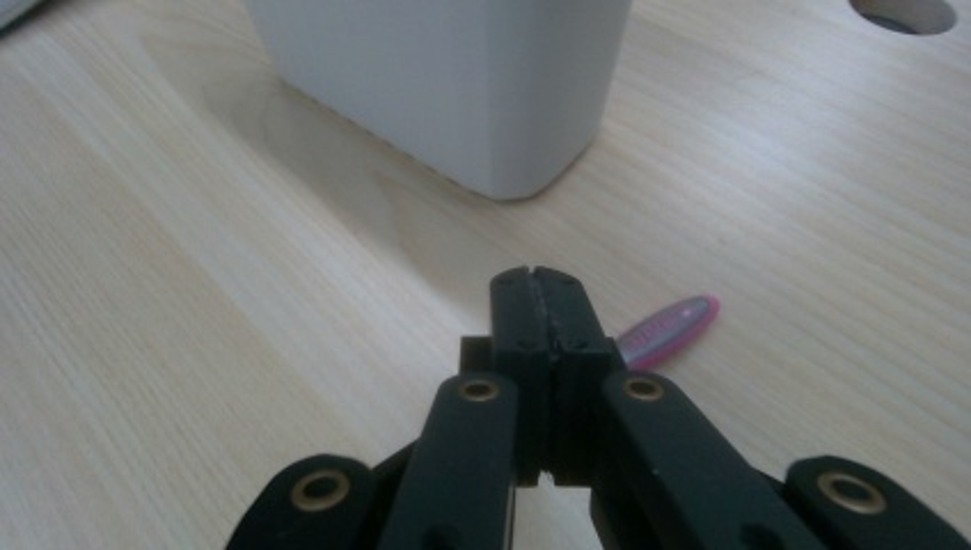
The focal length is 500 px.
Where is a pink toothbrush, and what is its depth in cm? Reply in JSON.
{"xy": [676, 326], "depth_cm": 15.1}
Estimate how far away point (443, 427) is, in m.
0.06
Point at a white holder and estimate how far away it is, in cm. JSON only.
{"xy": [470, 79], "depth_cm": 14.2}
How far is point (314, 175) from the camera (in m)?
0.20
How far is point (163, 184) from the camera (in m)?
0.20
